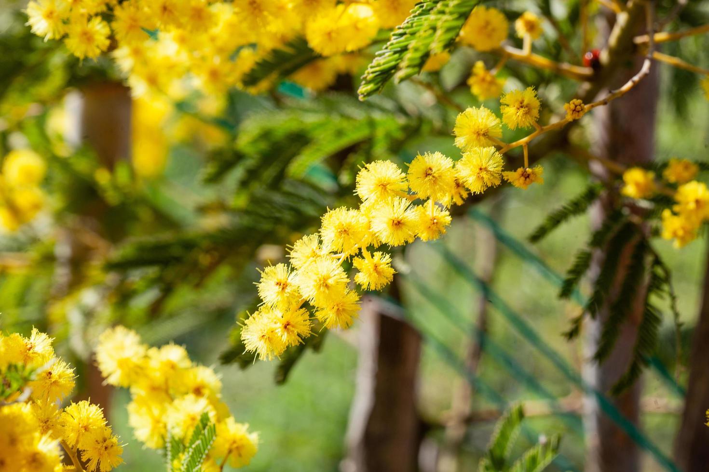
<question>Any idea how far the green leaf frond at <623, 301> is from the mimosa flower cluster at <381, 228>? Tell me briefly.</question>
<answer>I get 11.4 cm.</answer>
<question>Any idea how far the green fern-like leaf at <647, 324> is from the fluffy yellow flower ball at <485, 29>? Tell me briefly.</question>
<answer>I get 10.3 cm.</answer>
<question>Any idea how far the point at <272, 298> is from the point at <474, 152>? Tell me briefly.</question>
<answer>I get 6.0 cm.</answer>
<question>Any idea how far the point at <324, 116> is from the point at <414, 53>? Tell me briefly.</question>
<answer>I get 11.0 cm.</answer>
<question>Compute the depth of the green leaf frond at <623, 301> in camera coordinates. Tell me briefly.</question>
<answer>The depth is 31.3 cm.</answer>
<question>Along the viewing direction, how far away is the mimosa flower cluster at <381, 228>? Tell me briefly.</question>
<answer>The camera is 23.4 cm from the mimosa flower cluster at <381, 228>.</answer>
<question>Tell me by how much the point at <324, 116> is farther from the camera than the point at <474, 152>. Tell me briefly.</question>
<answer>Something like 11.8 cm.</answer>
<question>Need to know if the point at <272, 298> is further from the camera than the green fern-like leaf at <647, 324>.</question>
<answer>no</answer>
